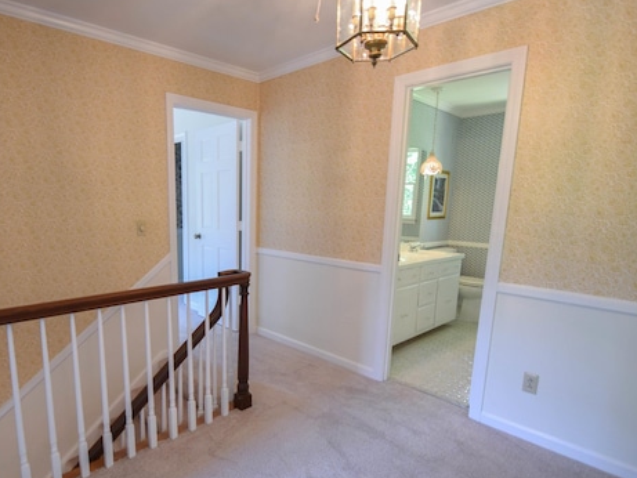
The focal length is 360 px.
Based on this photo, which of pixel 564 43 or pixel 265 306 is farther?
pixel 265 306

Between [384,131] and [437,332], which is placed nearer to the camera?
[384,131]

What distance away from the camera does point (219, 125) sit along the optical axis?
3580 mm

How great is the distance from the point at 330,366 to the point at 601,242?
189 cm

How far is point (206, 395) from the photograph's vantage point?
77.2 inches

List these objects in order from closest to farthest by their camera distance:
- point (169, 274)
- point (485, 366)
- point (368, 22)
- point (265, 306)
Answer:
1. point (368, 22)
2. point (485, 366)
3. point (169, 274)
4. point (265, 306)

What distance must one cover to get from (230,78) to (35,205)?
189 cm

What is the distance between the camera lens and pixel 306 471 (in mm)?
1695

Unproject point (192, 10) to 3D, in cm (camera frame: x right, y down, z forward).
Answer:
(-77, -137, 216)

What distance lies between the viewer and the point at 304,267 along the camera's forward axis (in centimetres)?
314

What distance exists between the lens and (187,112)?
401 centimetres

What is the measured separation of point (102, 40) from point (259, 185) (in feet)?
5.34

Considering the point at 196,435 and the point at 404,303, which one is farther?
the point at 404,303

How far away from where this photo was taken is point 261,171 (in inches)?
134

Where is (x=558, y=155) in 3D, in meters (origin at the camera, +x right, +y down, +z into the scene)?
(1.19, -0.41, 2.01)

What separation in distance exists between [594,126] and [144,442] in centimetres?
276

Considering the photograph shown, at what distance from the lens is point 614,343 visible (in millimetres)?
1908

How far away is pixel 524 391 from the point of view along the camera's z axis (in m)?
2.14

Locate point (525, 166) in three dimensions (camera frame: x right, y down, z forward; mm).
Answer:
(1084, -378, 2101)

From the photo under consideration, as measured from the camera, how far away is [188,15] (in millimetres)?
2230

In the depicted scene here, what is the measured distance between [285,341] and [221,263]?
3.44 feet

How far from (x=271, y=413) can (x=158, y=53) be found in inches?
107

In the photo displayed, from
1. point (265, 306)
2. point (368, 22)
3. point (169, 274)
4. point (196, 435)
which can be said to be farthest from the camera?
point (265, 306)
